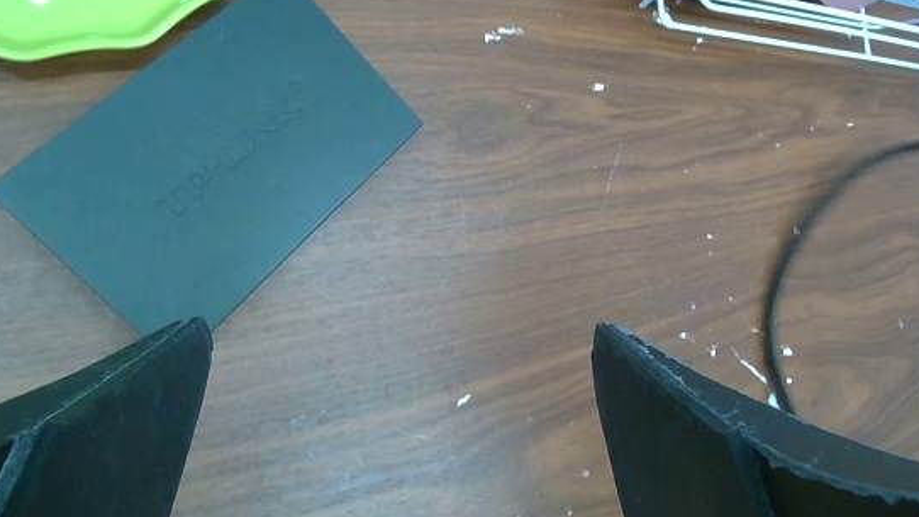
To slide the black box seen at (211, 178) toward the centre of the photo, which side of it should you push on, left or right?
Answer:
Left
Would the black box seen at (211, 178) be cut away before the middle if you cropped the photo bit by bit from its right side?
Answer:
No
